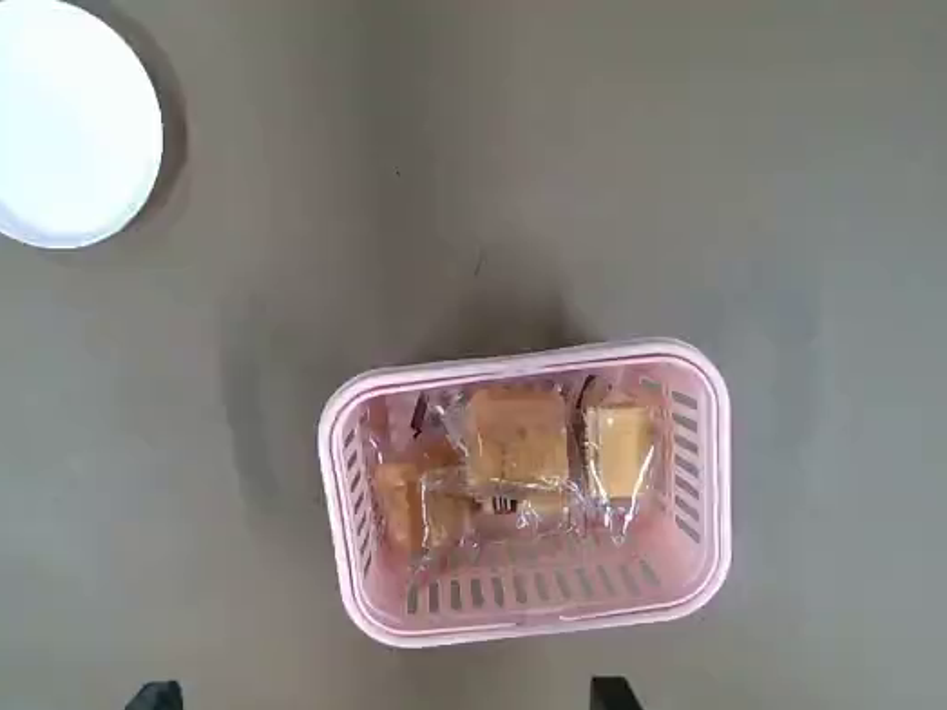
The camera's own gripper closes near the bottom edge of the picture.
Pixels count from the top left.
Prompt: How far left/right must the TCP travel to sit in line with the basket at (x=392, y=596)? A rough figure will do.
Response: 23mm left

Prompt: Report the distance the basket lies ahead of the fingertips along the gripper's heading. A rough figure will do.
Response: About 372mm

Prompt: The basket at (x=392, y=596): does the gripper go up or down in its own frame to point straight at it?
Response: Down

